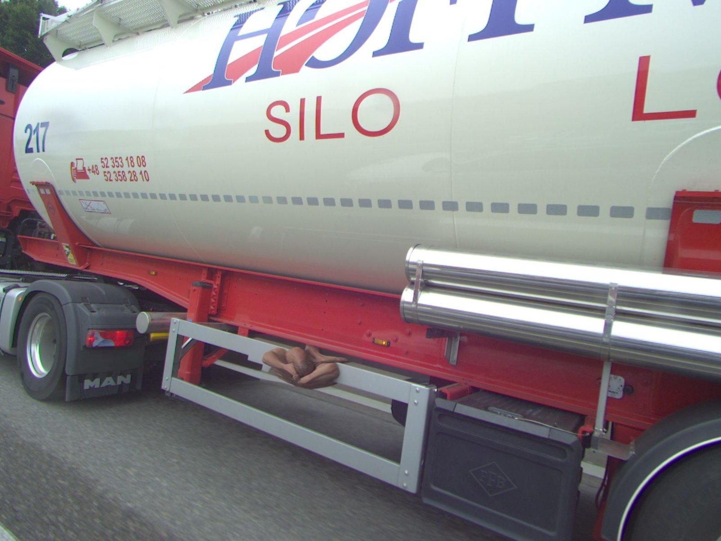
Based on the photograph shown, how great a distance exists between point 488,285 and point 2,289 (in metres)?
5.17

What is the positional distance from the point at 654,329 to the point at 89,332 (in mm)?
4529

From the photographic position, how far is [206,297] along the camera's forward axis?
3745 millimetres

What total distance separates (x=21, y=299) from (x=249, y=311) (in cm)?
275

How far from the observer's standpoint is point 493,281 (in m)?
2.37

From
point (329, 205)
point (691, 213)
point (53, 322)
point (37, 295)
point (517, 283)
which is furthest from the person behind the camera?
point (37, 295)

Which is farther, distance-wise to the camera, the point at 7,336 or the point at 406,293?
the point at 7,336

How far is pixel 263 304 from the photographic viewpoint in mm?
3252

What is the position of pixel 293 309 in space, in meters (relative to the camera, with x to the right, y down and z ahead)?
(-0.49, 0.27, 3.31)

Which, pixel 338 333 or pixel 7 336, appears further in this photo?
pixel 7 336

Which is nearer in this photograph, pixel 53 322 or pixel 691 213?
pixel 691 213

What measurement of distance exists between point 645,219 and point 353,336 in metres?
1.82

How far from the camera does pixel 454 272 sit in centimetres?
249

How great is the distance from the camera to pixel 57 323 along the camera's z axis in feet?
13.8

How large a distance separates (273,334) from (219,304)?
0.74m

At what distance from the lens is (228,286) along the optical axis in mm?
3703

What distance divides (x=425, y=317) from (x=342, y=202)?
84cm

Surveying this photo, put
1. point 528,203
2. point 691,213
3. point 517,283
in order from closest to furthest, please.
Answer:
point 691,213 → point 528,203 → point 517,283

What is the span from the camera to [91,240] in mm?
5469

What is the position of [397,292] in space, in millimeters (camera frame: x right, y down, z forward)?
(245, 141, 2923)

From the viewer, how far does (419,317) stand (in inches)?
108

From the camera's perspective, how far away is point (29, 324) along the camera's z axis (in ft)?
14.5

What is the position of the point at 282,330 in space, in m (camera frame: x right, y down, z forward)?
(-0.56, 0.42, 3.23)
